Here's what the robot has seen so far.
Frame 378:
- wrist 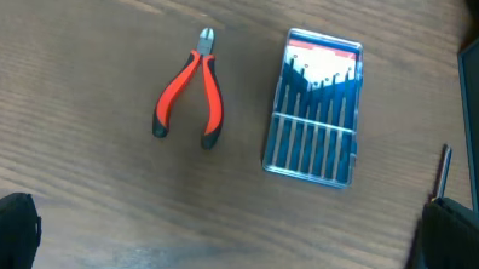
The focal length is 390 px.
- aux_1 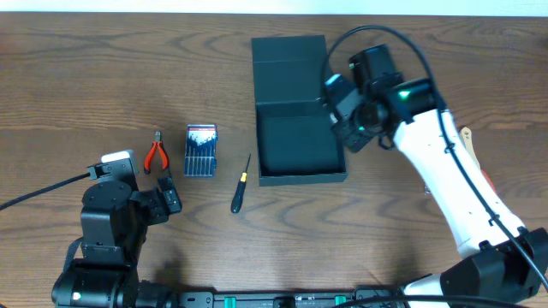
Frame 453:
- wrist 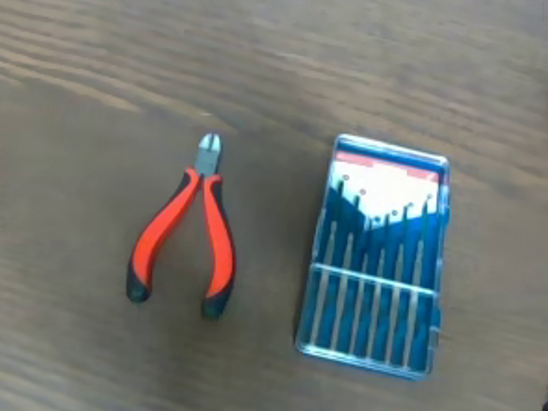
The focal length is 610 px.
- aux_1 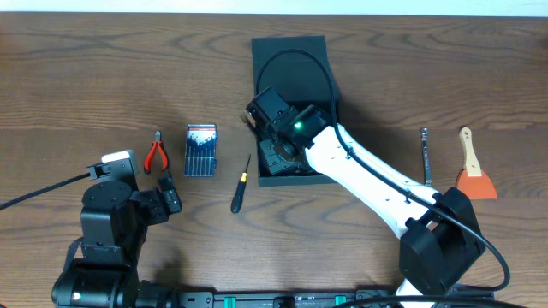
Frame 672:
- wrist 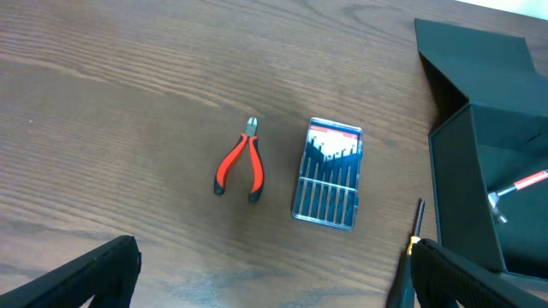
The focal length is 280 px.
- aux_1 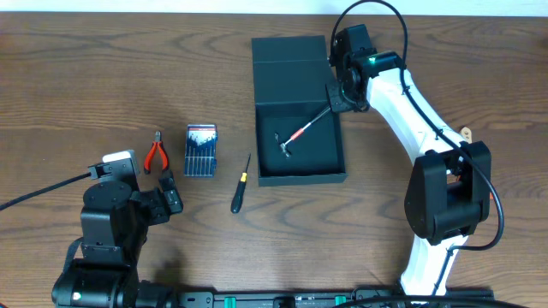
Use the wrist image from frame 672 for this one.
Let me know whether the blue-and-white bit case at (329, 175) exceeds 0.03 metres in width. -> Yes.
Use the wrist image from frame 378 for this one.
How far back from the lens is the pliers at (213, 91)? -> Roughly 0.334 metres.
